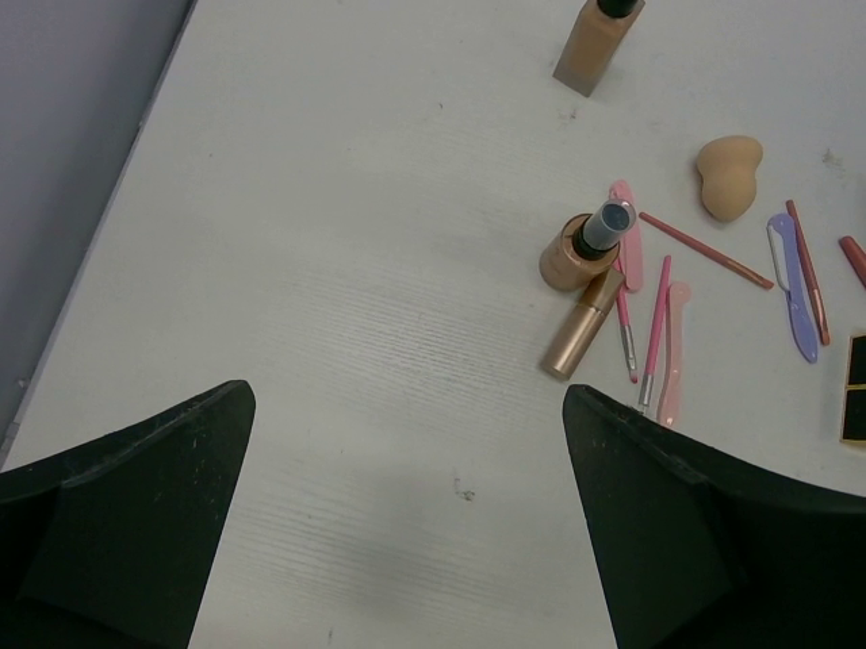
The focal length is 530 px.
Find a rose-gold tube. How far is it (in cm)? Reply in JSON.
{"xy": [585, 321], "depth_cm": 33.4}
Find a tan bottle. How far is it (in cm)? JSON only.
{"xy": [605, 20], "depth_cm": 31.6}
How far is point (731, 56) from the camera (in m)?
0.389
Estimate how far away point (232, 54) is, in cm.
37.5
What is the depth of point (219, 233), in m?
0.353
